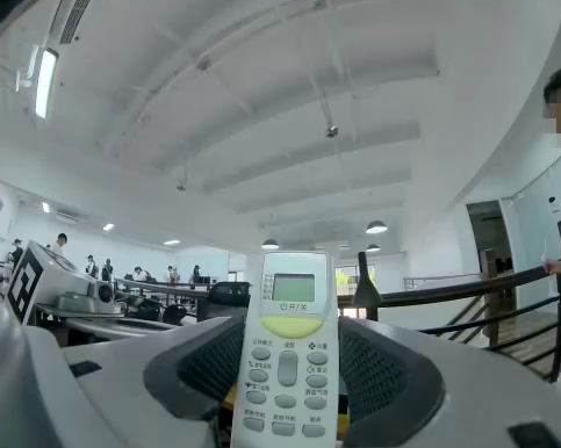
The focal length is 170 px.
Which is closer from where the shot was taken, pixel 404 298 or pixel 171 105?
pixel 404 298

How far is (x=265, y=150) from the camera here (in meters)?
3.438

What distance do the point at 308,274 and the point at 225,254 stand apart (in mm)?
5963

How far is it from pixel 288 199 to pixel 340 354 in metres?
4.774

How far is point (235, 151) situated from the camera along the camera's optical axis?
3.410m

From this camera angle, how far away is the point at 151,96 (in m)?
1.807

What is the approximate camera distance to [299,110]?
262.6 cm

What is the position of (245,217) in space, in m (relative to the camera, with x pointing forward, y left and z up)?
(5.748, 1.146, 0.213)

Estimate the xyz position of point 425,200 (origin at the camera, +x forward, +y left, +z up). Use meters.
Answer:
(3.072, -3.075, 0.543)

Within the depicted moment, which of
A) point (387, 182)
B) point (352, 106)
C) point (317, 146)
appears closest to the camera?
point (352, 106)

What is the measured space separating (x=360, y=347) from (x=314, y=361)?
0.026 metres

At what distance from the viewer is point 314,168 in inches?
152.06

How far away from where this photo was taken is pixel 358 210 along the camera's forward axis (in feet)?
16.718

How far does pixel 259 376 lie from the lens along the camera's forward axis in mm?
73

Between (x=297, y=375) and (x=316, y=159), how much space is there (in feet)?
12.646

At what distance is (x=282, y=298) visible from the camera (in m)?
0.096

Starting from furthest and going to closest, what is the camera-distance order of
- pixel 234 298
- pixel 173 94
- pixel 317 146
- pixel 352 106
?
pixel 317 146 > pixel 352 106 > pixel 173 94 > pixel 234 298

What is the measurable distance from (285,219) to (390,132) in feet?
12.654

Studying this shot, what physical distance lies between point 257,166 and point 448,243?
4.291m

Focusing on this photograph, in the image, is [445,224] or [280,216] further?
[280,216]

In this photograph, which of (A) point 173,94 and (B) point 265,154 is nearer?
(A) point 173,94

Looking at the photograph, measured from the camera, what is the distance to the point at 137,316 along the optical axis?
104.8 centimetres

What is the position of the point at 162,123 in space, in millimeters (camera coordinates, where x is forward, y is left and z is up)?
(2521, 2042, 1738)
